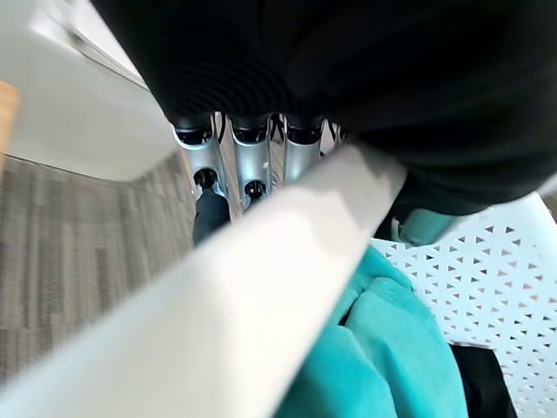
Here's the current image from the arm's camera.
**closer to camera: the surface at (x=318, y=185) or the surface at (x=440, y=287)?
(a) the surface at (x=440, y=287) (b) the surface at (x=318, y=185)**
(b)

**So how far is the surface at (x=203, y=292) from the surface at (x=440, y=287)?
(a) 19.3 inches (b) 9.3 inches**
(b)

**Measure the straight-line distance from the surface at (x=345, y=145) to the surface at (x=403, y=158).**
0.7 inches

**Depth of the surface at (x=350, y=219) from the viewer?
(a) 5.4 inches (b) 2.8 inches**
(b)

**depth of the surface at (x=70, y=197)
(a) 17.7 inches (b) 31.5 inches**
(b)

**please estimate depth for the surface at (x=203, y=292)
(a) 2.1 inches (b) 3.2 inches**
(a)

